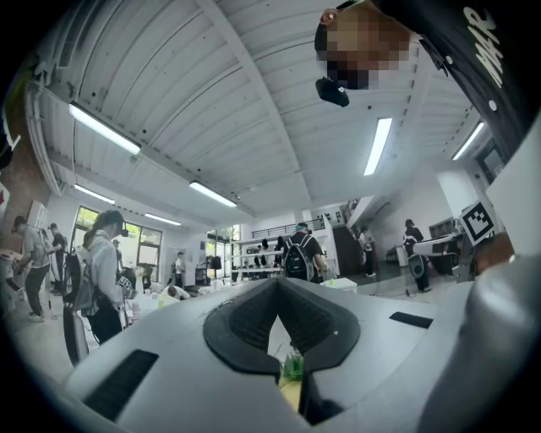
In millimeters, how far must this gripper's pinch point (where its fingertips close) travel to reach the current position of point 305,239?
1463

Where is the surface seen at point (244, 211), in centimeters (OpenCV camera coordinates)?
(-87.5, -11.6, 376.3)

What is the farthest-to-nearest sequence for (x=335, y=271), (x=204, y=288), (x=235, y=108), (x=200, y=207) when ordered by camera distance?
(x=335, y=271) > (x=200, y=207) > (x=204, y=288) > (x=235, y=108)

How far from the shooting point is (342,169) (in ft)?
8.205

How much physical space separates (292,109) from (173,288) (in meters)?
3.852

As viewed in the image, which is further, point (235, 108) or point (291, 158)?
point (291, 158)

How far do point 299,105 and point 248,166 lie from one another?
1.341 m

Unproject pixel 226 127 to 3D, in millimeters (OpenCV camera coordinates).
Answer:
(-640, -1207, 1481)

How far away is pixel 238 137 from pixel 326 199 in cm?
285.2

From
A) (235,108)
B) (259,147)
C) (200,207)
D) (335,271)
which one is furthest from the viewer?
(335,271)

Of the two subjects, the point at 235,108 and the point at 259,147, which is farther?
the point at 259,147

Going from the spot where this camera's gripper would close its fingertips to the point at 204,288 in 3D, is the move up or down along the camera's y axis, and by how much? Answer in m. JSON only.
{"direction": "down", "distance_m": 1.572}

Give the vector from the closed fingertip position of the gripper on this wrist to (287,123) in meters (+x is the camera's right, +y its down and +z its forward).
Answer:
(0.182, -1.316, 1.419)

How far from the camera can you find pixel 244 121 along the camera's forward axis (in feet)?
4.727

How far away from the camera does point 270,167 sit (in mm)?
2353

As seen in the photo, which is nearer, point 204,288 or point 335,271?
point 204,288

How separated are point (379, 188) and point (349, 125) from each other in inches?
101.10

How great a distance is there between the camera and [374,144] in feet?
4.445

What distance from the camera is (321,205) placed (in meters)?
3.563

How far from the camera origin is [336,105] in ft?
4.078

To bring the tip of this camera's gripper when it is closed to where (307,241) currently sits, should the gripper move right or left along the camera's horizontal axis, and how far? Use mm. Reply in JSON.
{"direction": "right", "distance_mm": 390}

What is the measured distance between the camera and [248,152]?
6.425ft

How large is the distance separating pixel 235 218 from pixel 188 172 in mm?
2552

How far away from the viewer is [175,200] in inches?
117.06

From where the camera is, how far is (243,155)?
199.5cm

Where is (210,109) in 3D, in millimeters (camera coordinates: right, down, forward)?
(-782, -1302, 1199)

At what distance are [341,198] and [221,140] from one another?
329.8 centimetres
